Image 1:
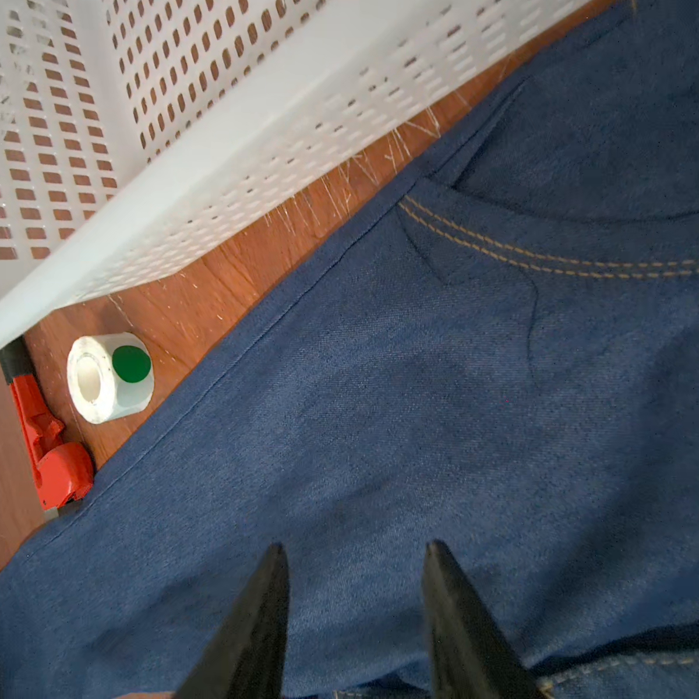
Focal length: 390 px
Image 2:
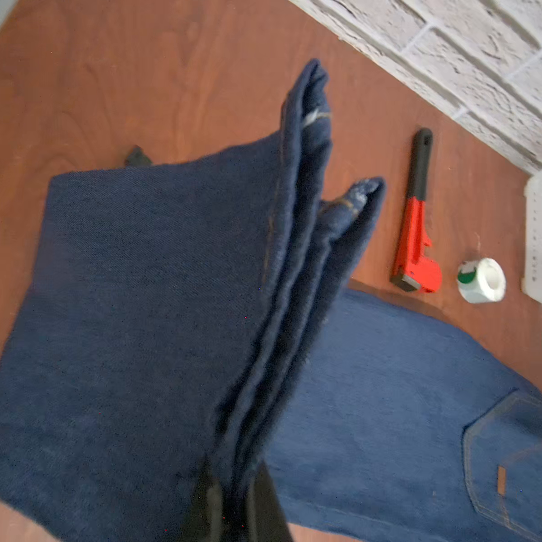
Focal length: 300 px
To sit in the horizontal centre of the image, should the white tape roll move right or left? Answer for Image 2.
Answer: Left
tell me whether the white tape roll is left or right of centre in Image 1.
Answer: Left
